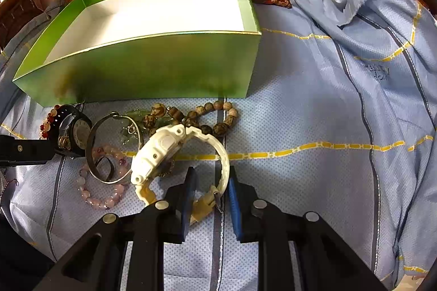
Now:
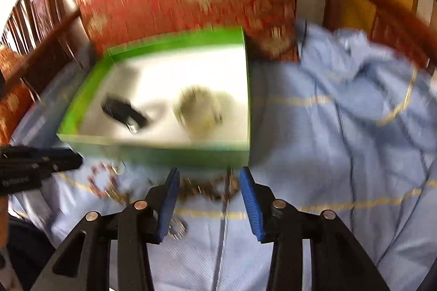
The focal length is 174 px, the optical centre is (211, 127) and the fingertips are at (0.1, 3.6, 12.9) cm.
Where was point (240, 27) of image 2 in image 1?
out of view
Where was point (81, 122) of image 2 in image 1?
[43, 61]
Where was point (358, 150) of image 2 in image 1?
[366, 89]
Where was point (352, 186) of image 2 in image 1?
[366, 125]
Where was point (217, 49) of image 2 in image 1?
out of view
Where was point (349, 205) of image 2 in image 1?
[368, 147]
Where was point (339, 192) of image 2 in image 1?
[356, 130]
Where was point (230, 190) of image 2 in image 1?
[226, 121]
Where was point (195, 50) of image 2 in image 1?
out of view
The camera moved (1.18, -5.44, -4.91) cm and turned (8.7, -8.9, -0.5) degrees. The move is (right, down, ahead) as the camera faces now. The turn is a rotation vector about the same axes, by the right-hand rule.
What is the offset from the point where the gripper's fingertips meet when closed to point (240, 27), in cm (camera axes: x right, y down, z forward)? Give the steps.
Same point in image 1: out of view, so can't triangulate
Depth ≈ 23.8 cm
Right of the camera ≈ 4.6 cm
Down from the camera ≈ -15.7 cm
From the fingertips = (right, down, depth) - fingertips = (4.6, -15.7, 23.8) - (0.1, 3.6, 12.9) = (4.5, -19.3, 10.9) cm
Between the fingers? no
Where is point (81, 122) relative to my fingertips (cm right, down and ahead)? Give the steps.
Same point in image 1: (43, 61)
Lens distortion: too large to triangulate
Depth ≈ 23.9 cm
Right of the camera ≈ -22.3 cm
Down from the camera ≈ -0.8 cm
From the fingertips = (right, down, depth) - fingertips = (-22.3, -0.8, 23.9) - (0.1, 3.6, 12.9) = (-22.4, -4.4, 11.0) cm
Between the fingers? no
